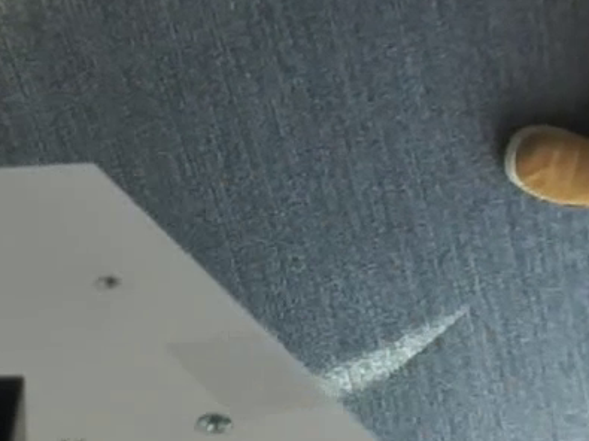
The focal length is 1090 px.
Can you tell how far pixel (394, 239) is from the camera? about 1.52m
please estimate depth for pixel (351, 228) about 1.49m
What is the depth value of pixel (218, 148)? about 1.37m
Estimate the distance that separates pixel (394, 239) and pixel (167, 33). about 0.43m
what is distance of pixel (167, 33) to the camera about 1.30m
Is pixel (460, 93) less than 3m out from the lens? yes
